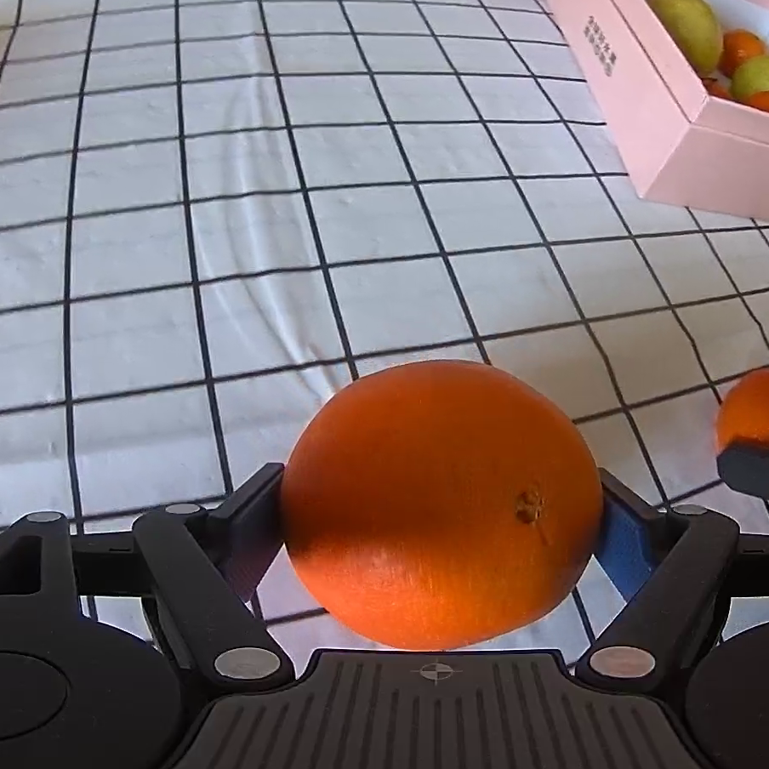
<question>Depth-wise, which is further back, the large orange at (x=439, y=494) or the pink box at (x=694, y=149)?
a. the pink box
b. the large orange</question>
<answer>a.</answer>
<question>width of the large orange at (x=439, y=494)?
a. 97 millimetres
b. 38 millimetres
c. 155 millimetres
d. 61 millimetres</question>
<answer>d.</answer>
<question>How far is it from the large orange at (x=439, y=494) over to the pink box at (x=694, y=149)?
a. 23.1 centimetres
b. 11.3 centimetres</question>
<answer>a.</answer>
